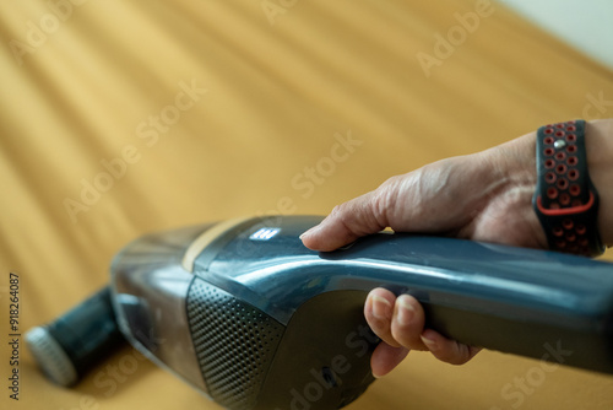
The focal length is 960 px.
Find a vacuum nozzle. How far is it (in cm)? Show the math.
Pixel: (76, 339)
Endpoints: (41, 367), (112, 309)
Size in the image = √((112 - 41)² + (367 - 309)²) = 92 px
Real size ≈ 5.2 cm
Depth = focal length · real size / size in the image = 960 · 5.2 / 92 = 54.3 cm
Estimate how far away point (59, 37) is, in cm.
68.0
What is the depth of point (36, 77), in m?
0.660
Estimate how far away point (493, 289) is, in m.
0.358
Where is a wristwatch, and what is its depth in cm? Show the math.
Pixel: (567, 190)
Endpoints: (557, 124), (575, 253)
Size in the image = √((575 - 557)² + (253 - 124)²) = 130 px
Real size ≈ 5.7 cm
Depth = focal length · real size / size in the image = 960 · 5.7 / 130 = 42.1 cm
